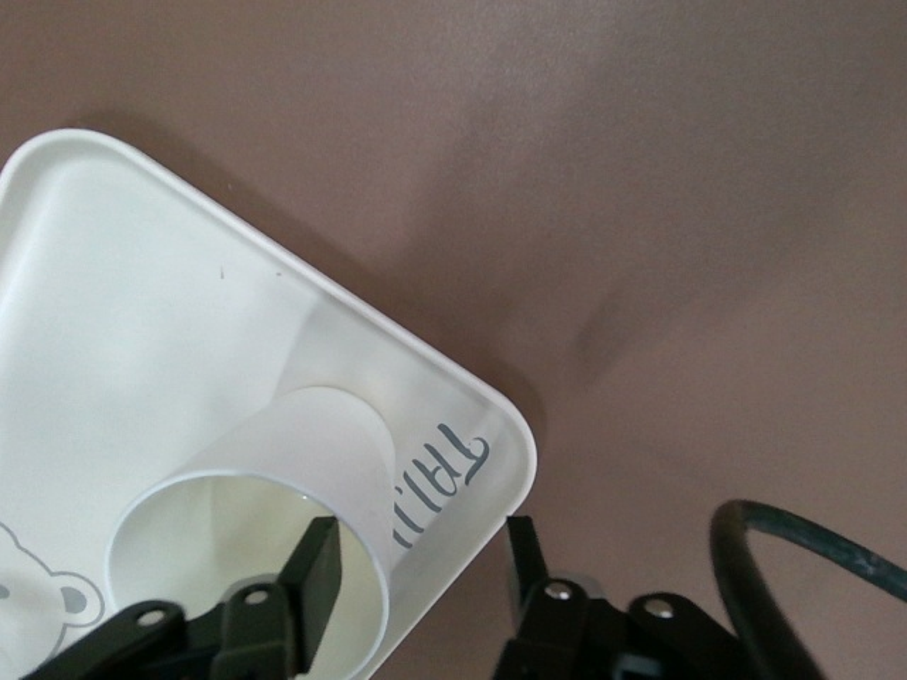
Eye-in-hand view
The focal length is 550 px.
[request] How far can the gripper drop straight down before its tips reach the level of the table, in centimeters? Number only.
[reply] 6.4
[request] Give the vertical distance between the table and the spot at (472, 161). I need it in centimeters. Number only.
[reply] 0.0
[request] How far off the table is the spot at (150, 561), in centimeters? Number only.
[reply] 7.5
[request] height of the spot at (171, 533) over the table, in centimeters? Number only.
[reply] 6.6
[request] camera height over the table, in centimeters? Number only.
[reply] 20.3
